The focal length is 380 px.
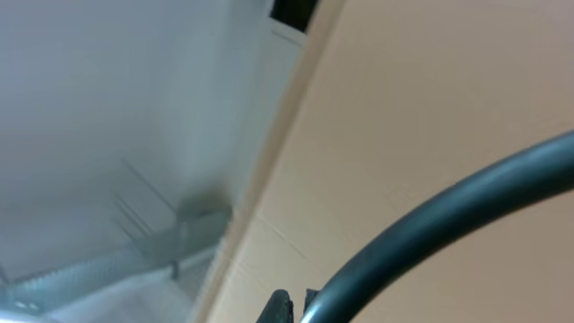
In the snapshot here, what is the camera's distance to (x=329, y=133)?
19.41 inches

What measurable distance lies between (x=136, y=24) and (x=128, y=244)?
4.266ft

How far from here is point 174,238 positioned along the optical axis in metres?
2.432

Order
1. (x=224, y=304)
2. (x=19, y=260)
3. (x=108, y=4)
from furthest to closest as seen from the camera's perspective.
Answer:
1. (x=19, y=260)
2. (x=108, y=4)
3. (x=224, y=304)

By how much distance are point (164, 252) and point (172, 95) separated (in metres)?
1.037

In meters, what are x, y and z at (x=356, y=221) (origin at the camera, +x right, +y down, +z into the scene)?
(0.088, 0.076, 0.474)

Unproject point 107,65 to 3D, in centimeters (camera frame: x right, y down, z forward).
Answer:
(-75.2, -40.2, 161.7)

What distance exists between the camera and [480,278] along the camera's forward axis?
390mm

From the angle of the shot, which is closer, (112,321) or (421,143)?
(421,143)

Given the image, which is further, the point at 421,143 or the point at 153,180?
the point at 153,180

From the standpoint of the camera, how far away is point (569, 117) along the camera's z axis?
33.0 centimetres

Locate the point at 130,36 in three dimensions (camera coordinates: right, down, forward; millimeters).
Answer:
(-650, -521, 1606)

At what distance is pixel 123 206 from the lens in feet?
6.983

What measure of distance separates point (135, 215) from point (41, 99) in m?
0.883

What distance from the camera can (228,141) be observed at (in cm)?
229.8

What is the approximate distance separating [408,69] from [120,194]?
6.472 feet

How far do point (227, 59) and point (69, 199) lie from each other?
105.6cm

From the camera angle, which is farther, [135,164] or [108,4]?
[135,164]

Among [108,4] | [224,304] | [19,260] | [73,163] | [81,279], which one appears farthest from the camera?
[81,279]

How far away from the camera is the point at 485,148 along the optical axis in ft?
1.236

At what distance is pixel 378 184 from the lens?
453 mm

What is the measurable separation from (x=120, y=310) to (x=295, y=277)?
2196mm

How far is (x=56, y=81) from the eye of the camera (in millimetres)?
1537
